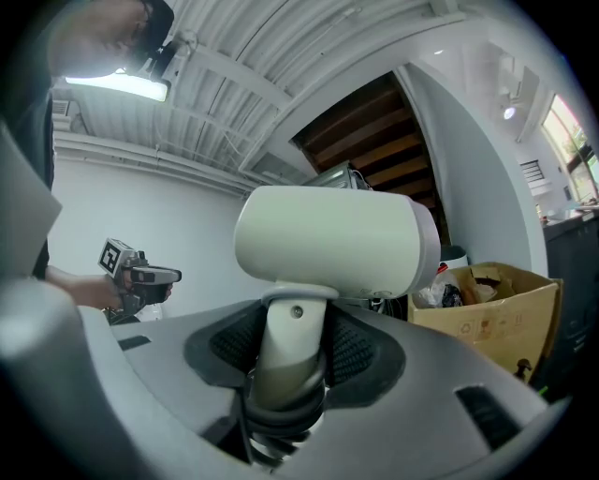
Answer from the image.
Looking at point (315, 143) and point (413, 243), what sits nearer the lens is point (413, 243).
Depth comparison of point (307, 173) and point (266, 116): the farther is point (307, 173).
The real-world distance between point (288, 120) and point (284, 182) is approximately 1.0 meters.
